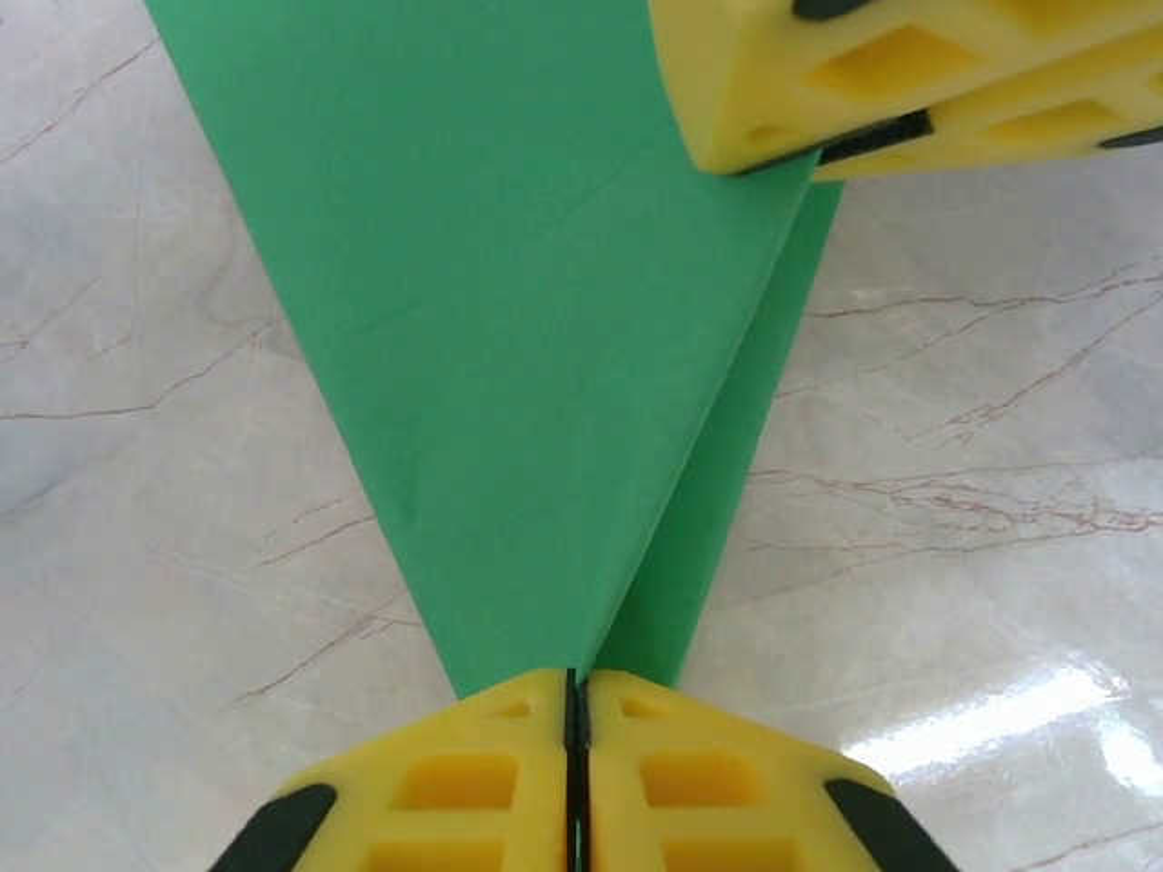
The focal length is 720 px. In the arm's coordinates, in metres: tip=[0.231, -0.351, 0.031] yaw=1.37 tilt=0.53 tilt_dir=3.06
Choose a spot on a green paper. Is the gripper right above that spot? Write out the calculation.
Green paper: at (518, 289)
Going straight down, the gripper lands at: (583, 678)
Error right in the picture ≈ -0.009 m
Error up in the picture ≈ 0.058 m
Picture right, in the arm's axes = (cos(yaw), sin(yaw)) = (cos(1.37), sin(1.37)) = (0.199, 0.980)
Picture up, in the arm's axes = (-sin(yaw), cos(yaw)) = (-0.980, 0.199)
Move = error right * picture right + error up * picture up = -0.009 * (0.199, 0.980) + 0.058 * (-0.980, 0.199) = (-0.059, 0.003) m
Target = tip + move = (0.231, -0.351) + (-0.059, 0.003) = (0.172, -0.348) m
Distance to move = sqrt((-0.059)^2 + 0.003^2) = 0.059 m
Lined up (within 0.02 m)? 0.059 >= 0.02, so no
